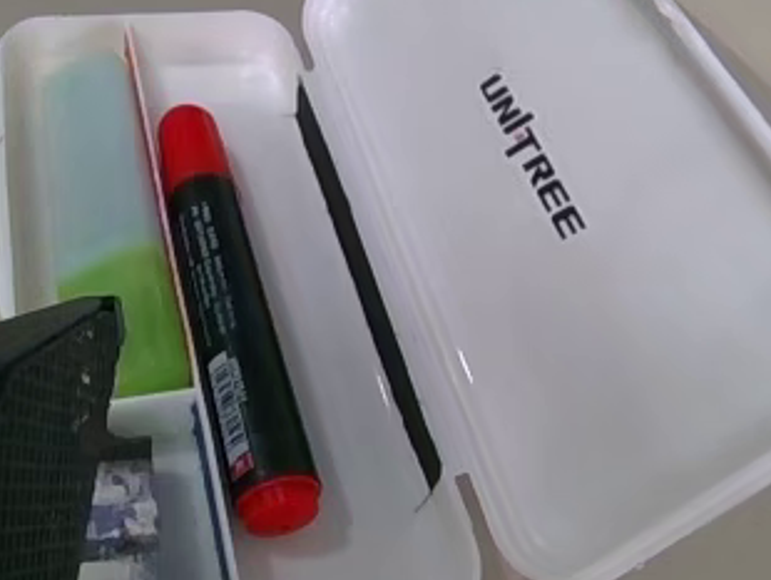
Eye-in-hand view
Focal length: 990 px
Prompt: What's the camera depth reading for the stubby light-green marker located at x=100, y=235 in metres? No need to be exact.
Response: 0.25 m

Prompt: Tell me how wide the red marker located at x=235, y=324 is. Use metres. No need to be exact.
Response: 0.02 m

